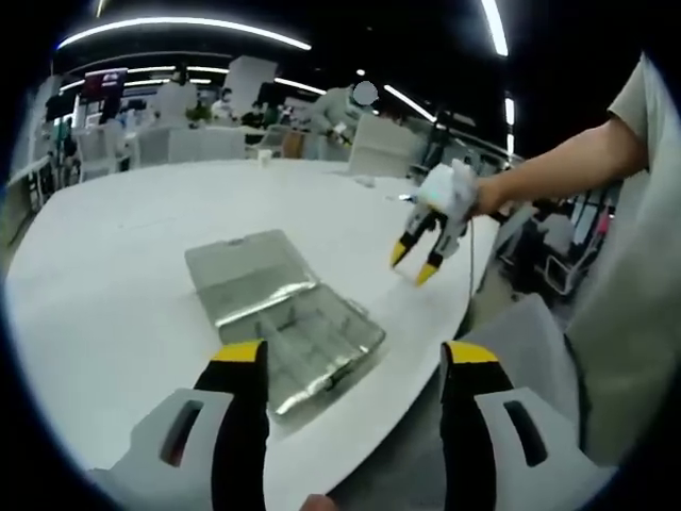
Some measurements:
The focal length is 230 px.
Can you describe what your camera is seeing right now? An open, clear compartment box sits on a white table in front of my gripper, while another yellow-tipped gripper is held over the table at the right and people are in the office-like room behind.
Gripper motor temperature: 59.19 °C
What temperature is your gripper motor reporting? 59.19 °C
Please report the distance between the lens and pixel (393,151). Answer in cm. 145 cm
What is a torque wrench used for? It tightens a nut or bolt to a specific torque.
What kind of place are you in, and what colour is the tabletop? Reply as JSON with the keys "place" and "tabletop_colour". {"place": "open-plan office or workspace", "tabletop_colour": "white"}
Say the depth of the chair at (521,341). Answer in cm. 20 cm
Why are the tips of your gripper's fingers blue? They're yellow, not blue.
